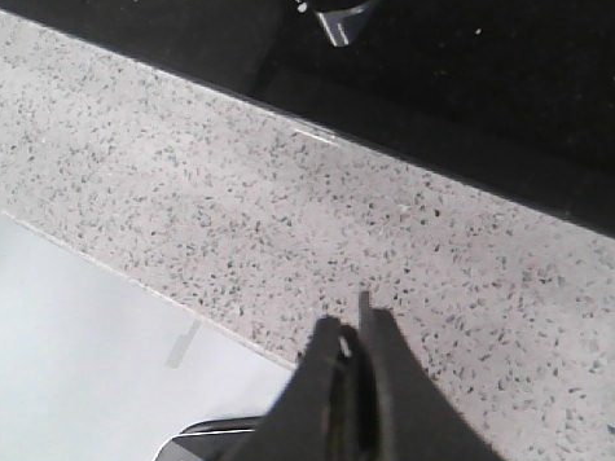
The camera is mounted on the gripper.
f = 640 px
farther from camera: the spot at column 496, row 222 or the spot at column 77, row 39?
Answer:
The spot at column 77, row 39 is further.
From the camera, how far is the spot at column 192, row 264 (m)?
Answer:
Somewhere near 0.251 m.
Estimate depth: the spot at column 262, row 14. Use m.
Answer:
Roughly 0.274 m.
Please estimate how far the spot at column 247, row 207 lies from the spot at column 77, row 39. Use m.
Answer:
Just about 0.130 m.
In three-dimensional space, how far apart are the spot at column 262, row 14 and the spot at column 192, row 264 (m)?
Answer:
~0.112 m
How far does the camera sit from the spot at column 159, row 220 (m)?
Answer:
0.261 m from the camera.
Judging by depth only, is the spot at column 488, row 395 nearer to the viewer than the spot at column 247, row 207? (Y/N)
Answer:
Y
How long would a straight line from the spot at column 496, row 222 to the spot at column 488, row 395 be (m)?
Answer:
Close to 0.058 m.
